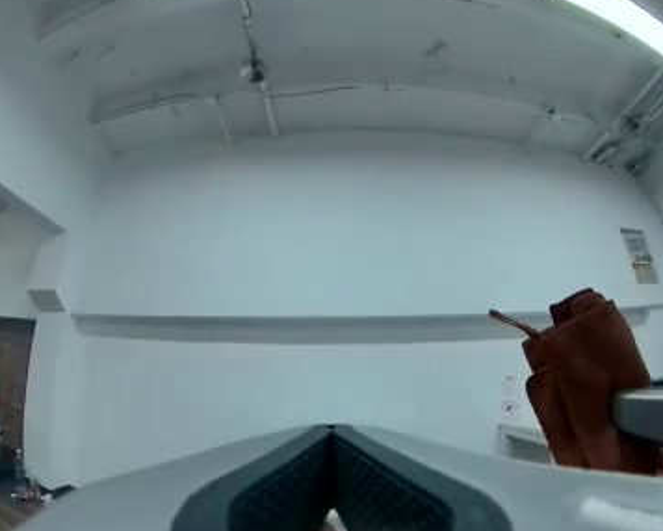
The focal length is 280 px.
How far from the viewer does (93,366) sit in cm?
158.1

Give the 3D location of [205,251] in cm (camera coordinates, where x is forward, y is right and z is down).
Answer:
(175.9, -83.5, -9.9)

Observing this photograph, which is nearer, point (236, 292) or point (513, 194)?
point (236, 292)

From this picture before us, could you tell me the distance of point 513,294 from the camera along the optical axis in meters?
1.639

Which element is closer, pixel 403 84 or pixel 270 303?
pixel 270 303

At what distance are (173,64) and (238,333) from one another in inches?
79.51

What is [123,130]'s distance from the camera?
195.1 cm

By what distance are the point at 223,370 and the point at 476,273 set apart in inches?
67.56

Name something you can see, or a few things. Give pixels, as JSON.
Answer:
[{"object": "cloth", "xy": [587, 379]}]

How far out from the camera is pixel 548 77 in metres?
1.704

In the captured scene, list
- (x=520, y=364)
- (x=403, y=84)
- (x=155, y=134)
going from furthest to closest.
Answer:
(x=155, y=134), (x=403, y=84), (x=520, y=364)

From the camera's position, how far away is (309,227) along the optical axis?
1.815 m

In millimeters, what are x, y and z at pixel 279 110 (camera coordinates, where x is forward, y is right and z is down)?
(1985, -391, -1189)

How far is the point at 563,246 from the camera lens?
5.827 ft

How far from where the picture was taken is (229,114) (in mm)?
1961

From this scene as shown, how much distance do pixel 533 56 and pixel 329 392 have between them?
2.814 m

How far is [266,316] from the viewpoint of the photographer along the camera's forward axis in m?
1.599

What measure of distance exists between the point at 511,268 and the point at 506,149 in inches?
44.60
